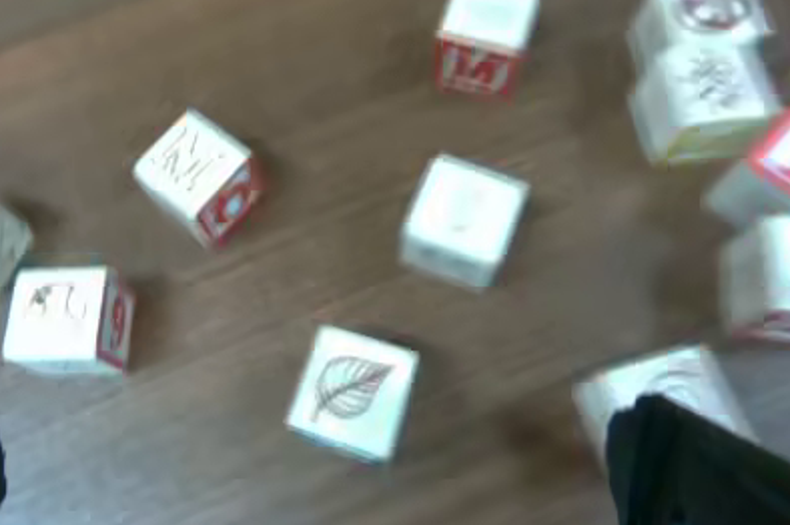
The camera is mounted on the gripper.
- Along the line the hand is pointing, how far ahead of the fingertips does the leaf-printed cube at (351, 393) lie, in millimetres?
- 74 mm in the pointing direction.
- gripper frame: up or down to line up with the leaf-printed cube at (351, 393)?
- It's down.
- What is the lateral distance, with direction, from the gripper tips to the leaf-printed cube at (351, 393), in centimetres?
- That's 1.1 cm to the right.
